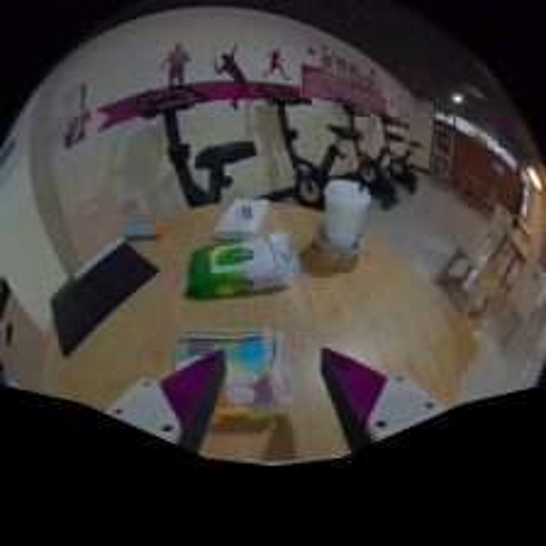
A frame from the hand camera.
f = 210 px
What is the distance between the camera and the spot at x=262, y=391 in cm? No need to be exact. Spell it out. Nineteen centimetres.
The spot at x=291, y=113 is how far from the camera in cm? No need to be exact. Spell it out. One hundred ninety-seven centimetres.
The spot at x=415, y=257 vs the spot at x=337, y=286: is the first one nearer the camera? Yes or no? No.
